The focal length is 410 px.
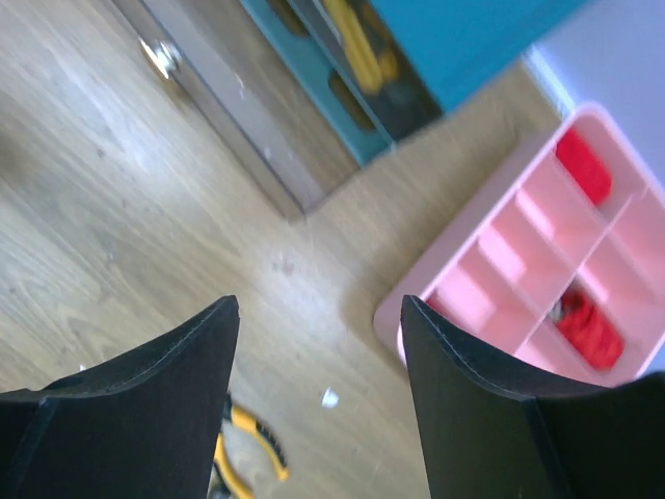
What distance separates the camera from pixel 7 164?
1.058 feet

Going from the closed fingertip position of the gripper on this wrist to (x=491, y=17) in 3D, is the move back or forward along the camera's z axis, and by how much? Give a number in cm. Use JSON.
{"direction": "forward", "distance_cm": 11.3}

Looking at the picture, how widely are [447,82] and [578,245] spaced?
0.269m

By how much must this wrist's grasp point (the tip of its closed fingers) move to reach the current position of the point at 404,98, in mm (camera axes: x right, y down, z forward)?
(57, -131, 147)

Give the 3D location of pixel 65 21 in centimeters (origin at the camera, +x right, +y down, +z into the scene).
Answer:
(-22.3, -19.1, 33.4)

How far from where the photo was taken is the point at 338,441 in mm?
400

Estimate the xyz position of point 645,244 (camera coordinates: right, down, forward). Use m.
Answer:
(0.353, -0.008, 0.458)

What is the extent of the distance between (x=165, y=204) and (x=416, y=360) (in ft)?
0.978

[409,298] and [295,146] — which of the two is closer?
[409,298]

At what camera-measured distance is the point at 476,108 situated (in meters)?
0.443

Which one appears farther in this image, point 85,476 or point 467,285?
point 467,285

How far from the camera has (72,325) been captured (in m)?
0.335

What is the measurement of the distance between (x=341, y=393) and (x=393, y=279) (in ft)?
0.408

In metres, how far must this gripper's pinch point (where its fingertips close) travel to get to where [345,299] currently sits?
0.254

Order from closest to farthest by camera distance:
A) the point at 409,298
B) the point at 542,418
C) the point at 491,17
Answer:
the point at 542,418 < the point at 409,298 < the point at 491,17

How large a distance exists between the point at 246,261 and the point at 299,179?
3.62 inches

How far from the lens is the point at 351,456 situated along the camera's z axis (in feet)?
1.323

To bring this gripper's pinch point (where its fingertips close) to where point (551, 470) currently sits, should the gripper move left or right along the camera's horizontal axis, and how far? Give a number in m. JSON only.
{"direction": "right", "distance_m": 0.035}

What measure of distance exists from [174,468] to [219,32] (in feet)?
1.241

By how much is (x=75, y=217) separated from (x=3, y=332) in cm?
10.5

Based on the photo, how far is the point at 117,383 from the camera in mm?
75

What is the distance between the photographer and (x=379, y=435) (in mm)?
412

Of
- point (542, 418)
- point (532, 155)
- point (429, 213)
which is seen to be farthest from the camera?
point (429, 213)

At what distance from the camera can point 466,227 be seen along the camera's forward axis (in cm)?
37.9

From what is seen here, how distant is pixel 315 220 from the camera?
0.393 m

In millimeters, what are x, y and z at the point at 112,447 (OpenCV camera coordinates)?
(-36, 32, 66)

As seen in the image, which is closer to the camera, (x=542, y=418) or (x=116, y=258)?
(x=542, y=418)
